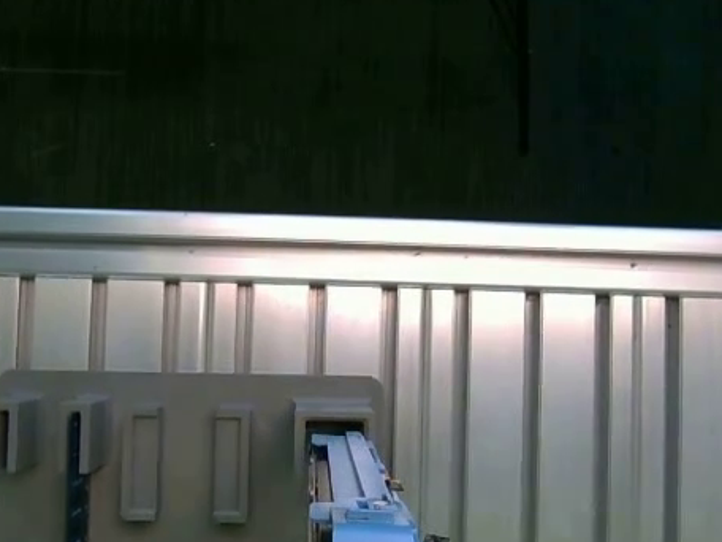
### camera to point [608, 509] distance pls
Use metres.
0.345

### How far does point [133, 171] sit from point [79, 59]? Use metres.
0.233

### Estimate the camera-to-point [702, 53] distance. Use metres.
1.272

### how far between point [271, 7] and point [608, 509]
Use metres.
1.091

